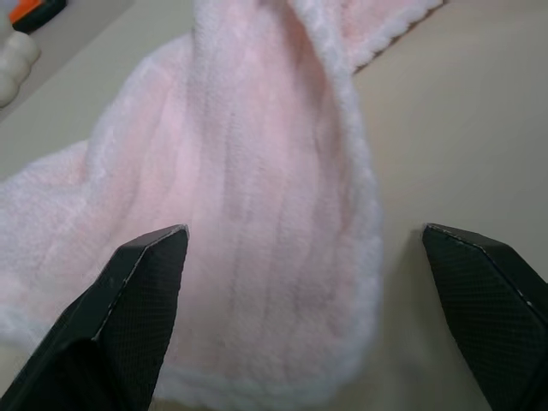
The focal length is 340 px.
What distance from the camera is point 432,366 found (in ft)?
0.276

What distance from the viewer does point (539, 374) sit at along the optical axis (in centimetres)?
5.8

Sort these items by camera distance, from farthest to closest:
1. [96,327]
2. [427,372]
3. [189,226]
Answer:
[189,226], [427,372], [96,327]

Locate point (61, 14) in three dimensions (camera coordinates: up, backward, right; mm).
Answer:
(241, -413, -265)

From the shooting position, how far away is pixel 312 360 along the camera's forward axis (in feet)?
0.269

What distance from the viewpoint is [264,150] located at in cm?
12.0

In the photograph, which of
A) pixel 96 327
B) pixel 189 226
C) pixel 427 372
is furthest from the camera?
pixel 189 226

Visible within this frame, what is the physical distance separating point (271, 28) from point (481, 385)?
136 millimetres

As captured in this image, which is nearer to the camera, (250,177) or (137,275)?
(137,275)

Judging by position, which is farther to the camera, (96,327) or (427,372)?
(427,372)

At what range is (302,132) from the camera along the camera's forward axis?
0.121 meters

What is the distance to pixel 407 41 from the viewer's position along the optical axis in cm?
14.2

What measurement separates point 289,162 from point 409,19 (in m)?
0.090

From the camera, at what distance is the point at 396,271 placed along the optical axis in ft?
0.307

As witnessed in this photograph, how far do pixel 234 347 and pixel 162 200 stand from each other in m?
0.058

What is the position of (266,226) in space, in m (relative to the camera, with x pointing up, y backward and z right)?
(-0.006, -0.108, -0.002)

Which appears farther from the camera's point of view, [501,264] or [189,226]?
[189,226]

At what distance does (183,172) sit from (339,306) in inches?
3.01

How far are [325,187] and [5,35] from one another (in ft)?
1.192

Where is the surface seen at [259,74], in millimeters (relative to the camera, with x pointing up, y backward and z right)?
(52, -132, -5)

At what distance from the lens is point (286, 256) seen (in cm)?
10.1

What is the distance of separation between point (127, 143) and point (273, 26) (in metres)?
0.075

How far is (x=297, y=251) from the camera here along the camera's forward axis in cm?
10.1
